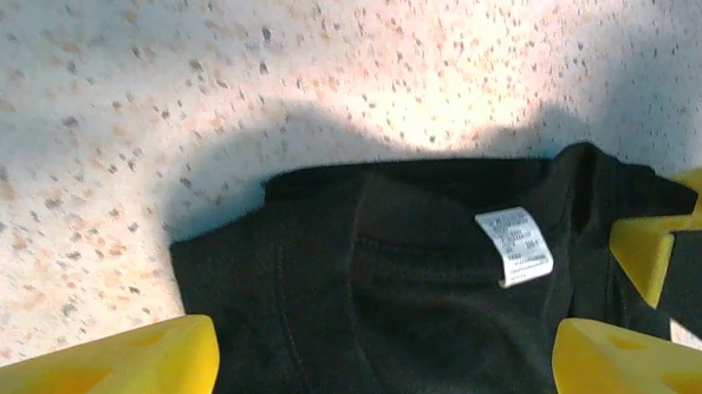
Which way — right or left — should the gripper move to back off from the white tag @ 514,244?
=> left
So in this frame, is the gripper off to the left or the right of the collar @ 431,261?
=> left
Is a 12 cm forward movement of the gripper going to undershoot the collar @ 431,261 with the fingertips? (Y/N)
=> N
